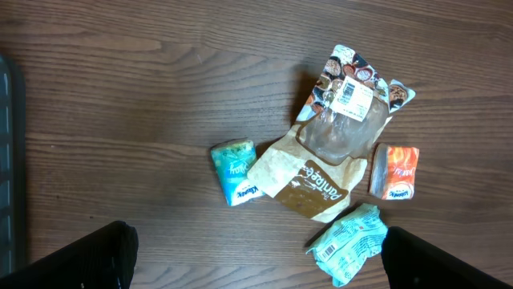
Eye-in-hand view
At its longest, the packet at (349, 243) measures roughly one hundred six millimetres.
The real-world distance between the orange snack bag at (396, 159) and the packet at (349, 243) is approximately one hundred thirty-two millimetres.
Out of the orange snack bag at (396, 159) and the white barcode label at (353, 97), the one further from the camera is the orange snack bag.
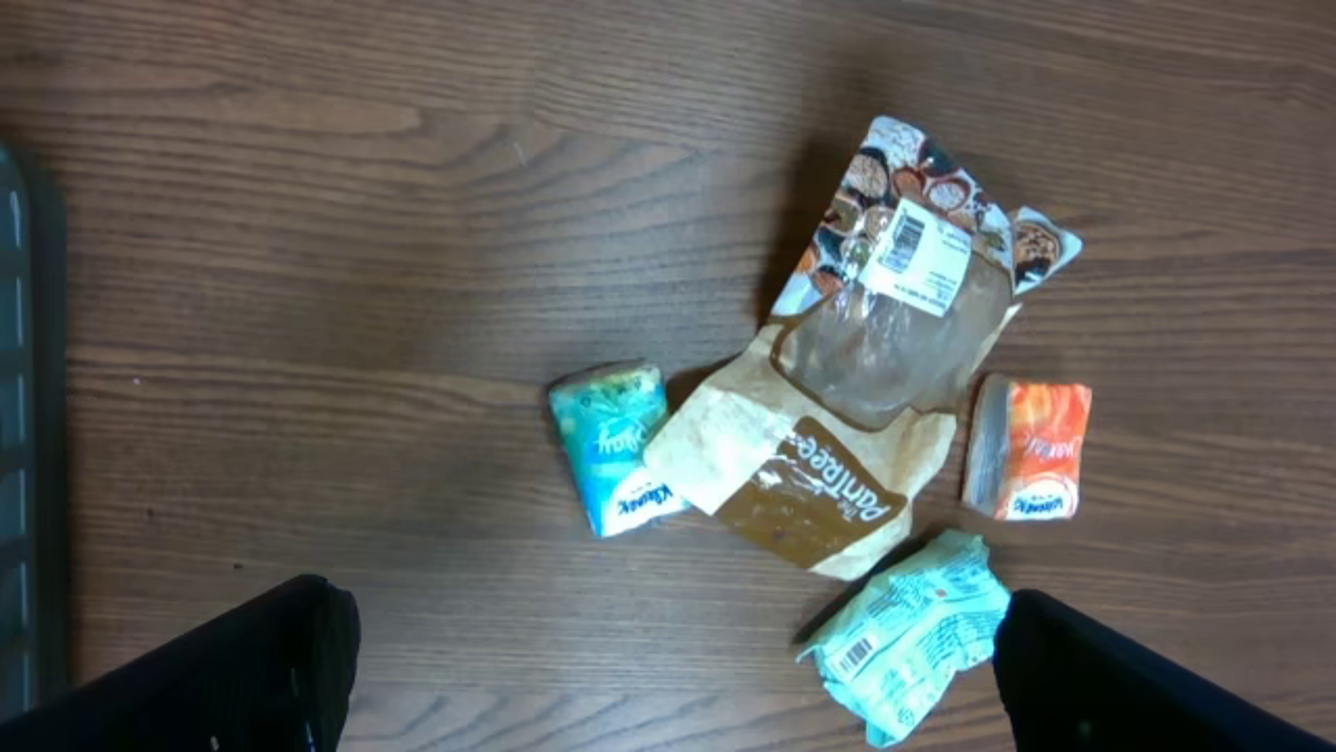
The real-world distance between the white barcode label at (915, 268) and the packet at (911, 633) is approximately one hundred ninety-six millimetres.
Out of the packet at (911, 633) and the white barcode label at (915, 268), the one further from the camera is the packet.
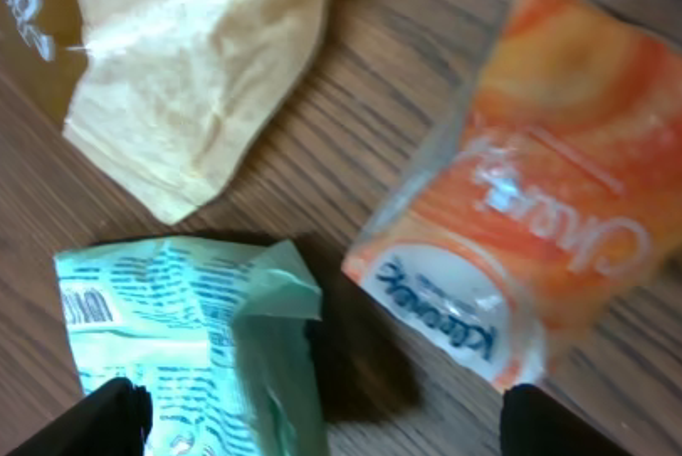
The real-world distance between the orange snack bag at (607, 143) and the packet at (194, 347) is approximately one hundred twenty-five millimetres.
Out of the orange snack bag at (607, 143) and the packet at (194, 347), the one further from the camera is the packet.
